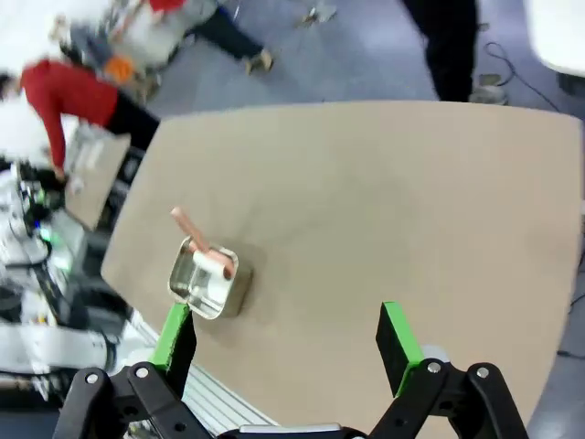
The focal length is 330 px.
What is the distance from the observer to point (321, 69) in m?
1.964

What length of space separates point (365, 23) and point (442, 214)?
1.972m

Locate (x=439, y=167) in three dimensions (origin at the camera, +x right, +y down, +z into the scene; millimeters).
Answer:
(224, -89, 470)

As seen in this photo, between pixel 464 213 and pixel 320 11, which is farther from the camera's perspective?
pixel 320 11

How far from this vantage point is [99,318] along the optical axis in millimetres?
1819

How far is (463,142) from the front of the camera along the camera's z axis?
1.500 feet

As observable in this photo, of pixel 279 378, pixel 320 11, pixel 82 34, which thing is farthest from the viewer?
pixel 82 34

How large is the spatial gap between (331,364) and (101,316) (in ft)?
6.279

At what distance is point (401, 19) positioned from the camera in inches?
67.08

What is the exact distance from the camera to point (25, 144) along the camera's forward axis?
3.157 m

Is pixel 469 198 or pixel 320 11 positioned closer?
pixel 469 198

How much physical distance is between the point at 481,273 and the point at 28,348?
1.013 meters

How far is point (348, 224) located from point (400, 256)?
4.15 inches

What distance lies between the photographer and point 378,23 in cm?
180.6

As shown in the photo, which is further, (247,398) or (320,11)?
(320,11)

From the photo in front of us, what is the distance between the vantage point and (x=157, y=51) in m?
3.542

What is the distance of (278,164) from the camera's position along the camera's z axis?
0.667 meters

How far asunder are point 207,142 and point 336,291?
1.828 ft

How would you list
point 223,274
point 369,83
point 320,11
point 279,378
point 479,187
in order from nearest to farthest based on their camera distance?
point 479,187
point 279,378
point 223,274
point 369,83
point 320,11

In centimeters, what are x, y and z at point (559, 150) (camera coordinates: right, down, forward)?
(38.8, -11.0, 36.1)

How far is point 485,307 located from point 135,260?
86.2cm

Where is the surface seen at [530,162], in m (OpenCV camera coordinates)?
(0.343, -0.092, 0.386)

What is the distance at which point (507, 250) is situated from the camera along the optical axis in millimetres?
378
